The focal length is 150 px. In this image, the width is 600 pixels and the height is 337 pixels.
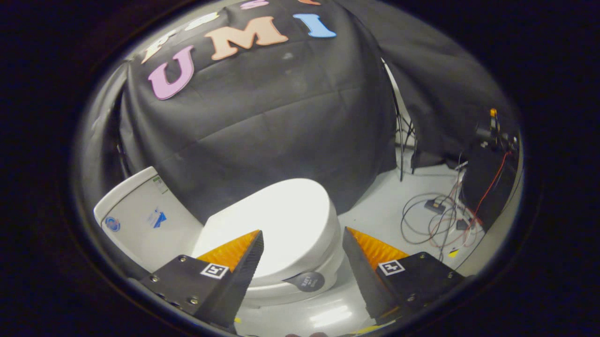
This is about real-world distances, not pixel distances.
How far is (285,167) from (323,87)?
443 mm

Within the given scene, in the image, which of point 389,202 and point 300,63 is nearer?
point 300,63

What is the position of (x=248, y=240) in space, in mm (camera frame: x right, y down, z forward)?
(-47, 64, 114)

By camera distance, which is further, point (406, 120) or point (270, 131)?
point (406, 120)

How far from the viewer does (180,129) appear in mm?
513

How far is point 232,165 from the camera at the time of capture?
62.8 centimetres

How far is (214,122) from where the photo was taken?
54.6 centimetres

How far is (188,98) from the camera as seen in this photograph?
0.470 meters

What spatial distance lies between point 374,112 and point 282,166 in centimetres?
54.4

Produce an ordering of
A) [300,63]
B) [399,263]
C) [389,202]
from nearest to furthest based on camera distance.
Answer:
[399,263]
[300,63]
[389,202]

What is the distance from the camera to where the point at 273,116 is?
584 mm

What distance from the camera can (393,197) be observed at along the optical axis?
0.670m

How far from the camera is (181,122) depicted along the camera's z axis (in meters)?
0.502

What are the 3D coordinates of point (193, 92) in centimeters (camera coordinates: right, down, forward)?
(-50.5, -43.4, 46.5)

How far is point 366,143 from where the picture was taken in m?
0.702

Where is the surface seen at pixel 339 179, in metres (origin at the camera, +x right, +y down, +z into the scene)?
(0.173, 0.027, 0.743)

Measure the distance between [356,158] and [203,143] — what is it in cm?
72.6

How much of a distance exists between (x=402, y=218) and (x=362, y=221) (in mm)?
191

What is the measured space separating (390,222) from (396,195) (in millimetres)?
189

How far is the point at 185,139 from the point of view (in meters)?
0.537

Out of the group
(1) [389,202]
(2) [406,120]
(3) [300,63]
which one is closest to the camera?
(3) [300,63]

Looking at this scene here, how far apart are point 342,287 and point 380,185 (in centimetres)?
65.2

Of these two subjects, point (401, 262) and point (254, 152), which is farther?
point (254, 152)
